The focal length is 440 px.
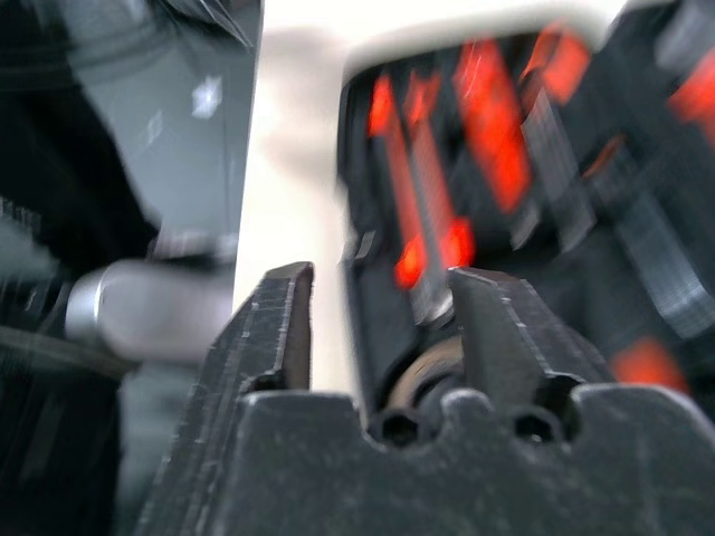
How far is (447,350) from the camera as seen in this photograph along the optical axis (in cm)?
17.0

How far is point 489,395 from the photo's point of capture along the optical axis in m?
0.08

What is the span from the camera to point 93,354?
38.8cm

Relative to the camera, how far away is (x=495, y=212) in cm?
19.9

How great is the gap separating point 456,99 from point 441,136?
0.091 feet

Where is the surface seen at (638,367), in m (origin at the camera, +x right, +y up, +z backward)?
(0.099, -0.037, -0.154)

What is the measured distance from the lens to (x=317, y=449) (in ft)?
0.18

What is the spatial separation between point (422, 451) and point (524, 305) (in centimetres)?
3.9

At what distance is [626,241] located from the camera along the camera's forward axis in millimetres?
182

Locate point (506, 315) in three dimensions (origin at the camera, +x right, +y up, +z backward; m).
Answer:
(0.027, -0.009, -0.079)

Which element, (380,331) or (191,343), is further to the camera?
(191,343)

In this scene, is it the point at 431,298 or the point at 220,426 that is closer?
the point at 220,426

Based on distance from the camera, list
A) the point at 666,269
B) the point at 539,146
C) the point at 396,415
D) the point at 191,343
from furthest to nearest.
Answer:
the point at 191,343 → the point at 539,146 → the point at 666,269 → the point at 396,415

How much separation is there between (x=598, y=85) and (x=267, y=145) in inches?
7.39

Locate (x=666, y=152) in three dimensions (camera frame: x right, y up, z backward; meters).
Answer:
(0.136, 0.048, -0.193)

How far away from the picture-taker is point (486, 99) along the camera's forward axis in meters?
0.24

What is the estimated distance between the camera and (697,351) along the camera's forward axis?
6.23 inches

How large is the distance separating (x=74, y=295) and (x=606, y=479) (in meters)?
0.46

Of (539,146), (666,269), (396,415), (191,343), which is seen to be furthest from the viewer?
(191,343)

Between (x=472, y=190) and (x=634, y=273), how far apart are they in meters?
0.08

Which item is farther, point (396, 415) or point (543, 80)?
point (543, 80)

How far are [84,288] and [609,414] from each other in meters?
0.45

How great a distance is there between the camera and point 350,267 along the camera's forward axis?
0.623 ft
